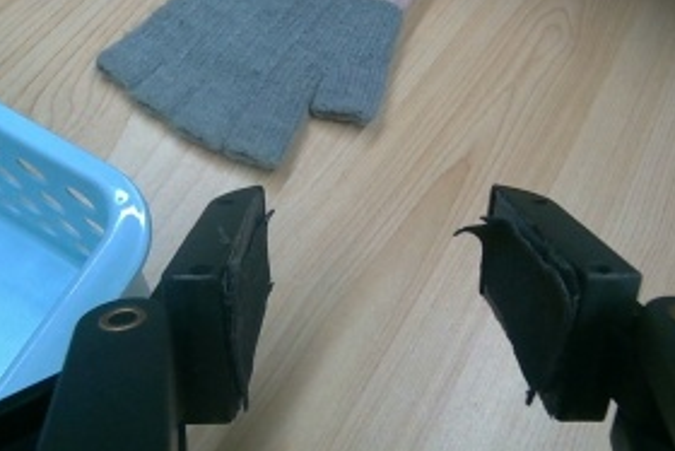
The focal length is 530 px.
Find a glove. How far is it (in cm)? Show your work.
Location: (261, 51)
Opposite edges: (100, 59), (389, 59)
Span in the image = 389 - 100 = 289 px
Physical span ~ 12.6 cm
Distance from the camera = focal length * physical span / span in the image = 530 * 12.6 / 289 = 23.1 cm
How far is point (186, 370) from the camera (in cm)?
8.3
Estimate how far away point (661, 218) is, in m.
0.236
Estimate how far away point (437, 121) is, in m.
0.240
